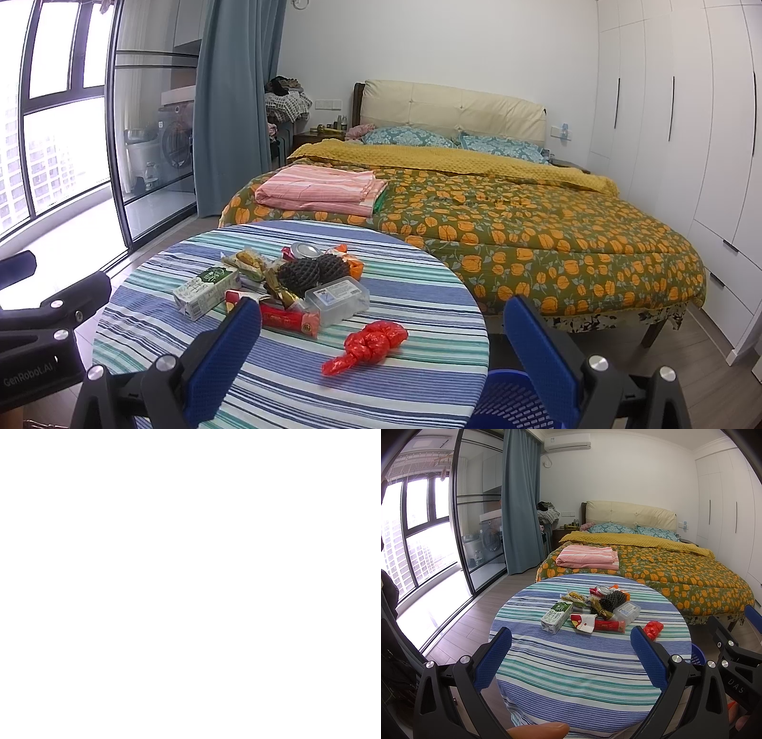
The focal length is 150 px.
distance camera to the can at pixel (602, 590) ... 50 centimeters
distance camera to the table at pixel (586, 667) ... 30 centimeters
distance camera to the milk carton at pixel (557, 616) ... 41 centimeters
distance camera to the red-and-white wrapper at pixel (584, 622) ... 41 centimeters
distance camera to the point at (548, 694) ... 24 centimeters
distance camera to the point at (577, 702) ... 22 centimeters
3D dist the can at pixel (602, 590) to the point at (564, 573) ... 33 centimeters
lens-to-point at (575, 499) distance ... 231 centimeters
